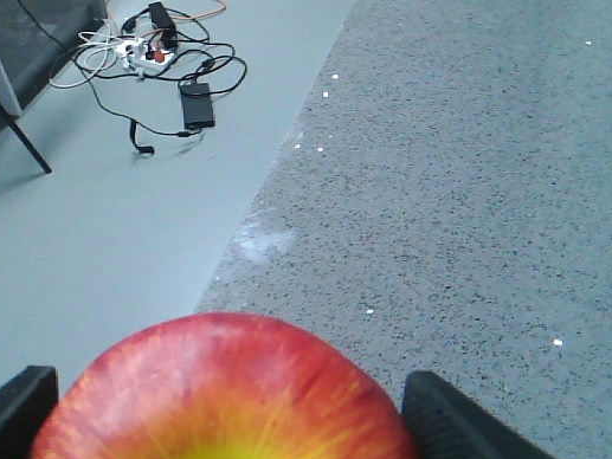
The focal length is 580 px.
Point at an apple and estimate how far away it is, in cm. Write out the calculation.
Pixel: (220, 440)
Endpoints: (34, 440), (412, 440)
Span in pixels = 412 − 34 = 378 px
Real span ≈ 6.3 cm
Distance = focal length × real span / span in pixels = 580 × 6.3 / 378 = 9.7 cm
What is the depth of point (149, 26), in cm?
224.4
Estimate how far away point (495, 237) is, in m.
0.496
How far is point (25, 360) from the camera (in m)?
1.420
